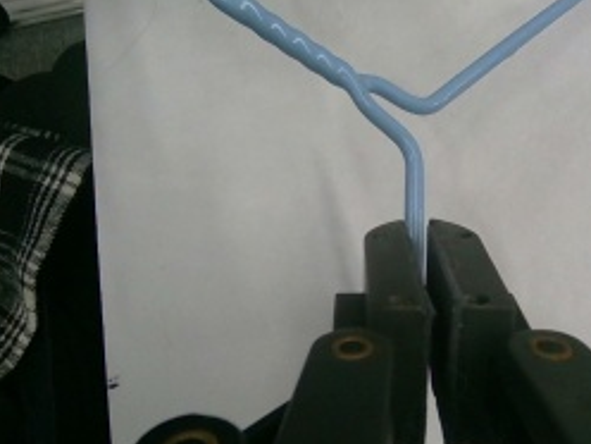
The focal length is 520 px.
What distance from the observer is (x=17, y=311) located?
221 mm

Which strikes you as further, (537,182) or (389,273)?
(537,182)

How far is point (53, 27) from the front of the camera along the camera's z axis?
43.88 inches

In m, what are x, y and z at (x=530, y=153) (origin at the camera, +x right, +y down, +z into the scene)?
(0.079, -0.023, 0.167)

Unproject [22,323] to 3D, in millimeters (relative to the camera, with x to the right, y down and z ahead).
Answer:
(-105, 40, 217)

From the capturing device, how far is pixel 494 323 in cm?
7.1

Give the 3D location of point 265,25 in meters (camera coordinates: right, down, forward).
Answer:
(-0.010, -0.073, 0.200)

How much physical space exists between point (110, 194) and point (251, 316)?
0.211 ft

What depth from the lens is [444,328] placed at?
0.256 feet

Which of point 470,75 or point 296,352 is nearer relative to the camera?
point 296,352

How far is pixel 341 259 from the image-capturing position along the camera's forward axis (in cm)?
16.1

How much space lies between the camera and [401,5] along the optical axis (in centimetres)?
20.0

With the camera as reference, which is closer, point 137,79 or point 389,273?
point 389,273

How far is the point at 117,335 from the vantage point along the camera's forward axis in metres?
0.16

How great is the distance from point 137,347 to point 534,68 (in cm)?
16.4

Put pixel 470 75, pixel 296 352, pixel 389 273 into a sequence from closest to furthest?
pixel 389 273 → pixel 296 352 → pixel 470 75

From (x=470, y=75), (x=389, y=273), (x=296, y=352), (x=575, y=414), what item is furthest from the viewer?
(x=470, y=75)

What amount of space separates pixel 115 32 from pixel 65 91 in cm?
11.0

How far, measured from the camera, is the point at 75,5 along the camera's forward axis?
1.12 m

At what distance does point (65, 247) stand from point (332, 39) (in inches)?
5.15

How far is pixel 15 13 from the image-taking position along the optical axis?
112.9 centimetres

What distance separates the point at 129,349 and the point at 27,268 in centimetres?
8.0

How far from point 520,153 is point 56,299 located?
0.18 metres
